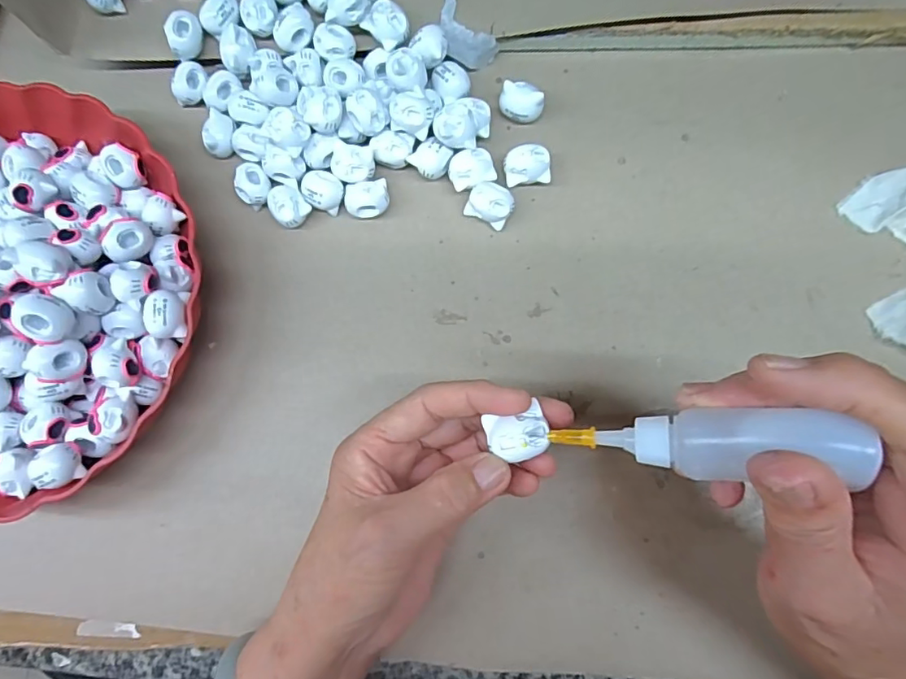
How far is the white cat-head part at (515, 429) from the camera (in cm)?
20.7
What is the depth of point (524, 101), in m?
0.30
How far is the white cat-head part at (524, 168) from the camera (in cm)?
30.0
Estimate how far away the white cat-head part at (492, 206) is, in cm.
29.6
